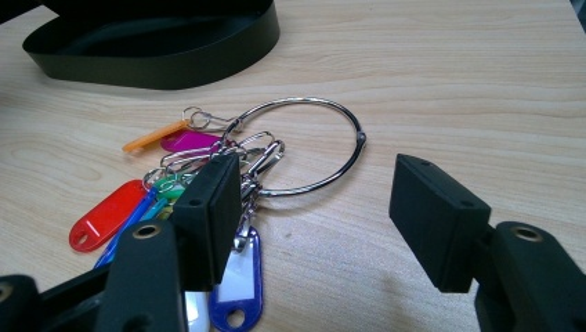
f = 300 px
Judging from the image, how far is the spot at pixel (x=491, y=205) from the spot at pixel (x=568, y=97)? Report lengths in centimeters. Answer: 9.5
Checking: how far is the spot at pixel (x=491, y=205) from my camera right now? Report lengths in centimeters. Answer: 13.2
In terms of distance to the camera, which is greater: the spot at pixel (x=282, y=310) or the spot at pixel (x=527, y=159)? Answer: spot at pixel (x=527, y=159)
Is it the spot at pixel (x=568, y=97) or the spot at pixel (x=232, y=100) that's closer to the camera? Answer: spot at pixel (x=568, y=97)
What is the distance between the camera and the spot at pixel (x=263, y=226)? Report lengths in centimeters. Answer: 14.5
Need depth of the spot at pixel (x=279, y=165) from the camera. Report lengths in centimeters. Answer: 17.0
